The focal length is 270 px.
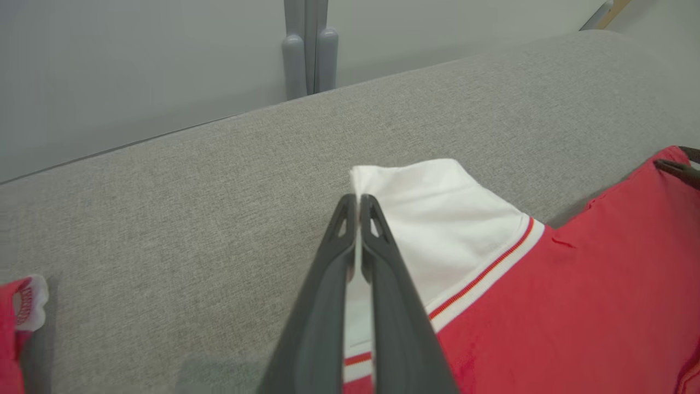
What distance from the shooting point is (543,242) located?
0.189 m

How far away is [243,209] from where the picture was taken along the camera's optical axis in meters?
0.183

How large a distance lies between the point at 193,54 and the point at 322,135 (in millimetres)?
329

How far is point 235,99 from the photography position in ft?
1.679

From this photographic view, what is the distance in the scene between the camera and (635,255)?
0.669ft

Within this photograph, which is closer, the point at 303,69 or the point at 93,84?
the point at 93,84

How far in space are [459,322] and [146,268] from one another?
0.634 ft

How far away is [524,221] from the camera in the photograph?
18.7 cm

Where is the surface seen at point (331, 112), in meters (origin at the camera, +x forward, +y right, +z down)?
(0.244, -0.017, -0.069)

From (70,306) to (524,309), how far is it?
275mm

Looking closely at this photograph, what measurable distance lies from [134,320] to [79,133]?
45.9cm

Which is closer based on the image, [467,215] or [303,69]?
[467,215]

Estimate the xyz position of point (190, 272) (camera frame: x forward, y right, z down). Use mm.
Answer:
(161, -98, 52)

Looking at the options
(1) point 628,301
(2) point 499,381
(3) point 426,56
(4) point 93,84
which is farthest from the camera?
(3) point 426,56

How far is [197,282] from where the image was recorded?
0.520 feet

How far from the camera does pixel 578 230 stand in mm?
201

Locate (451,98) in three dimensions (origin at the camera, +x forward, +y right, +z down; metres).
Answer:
(0.270, 0.104, -0.090)

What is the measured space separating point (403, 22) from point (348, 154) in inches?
17.86

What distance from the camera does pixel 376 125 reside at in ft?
0.783

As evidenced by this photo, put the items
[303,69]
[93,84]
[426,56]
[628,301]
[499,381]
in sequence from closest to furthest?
[499,381] → [628,301] → [93,84] → [303,69] → [426,56]

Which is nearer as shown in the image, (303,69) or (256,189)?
(256,189)

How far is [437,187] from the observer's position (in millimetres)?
171

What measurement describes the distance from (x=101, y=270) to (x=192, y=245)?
54 millimetres
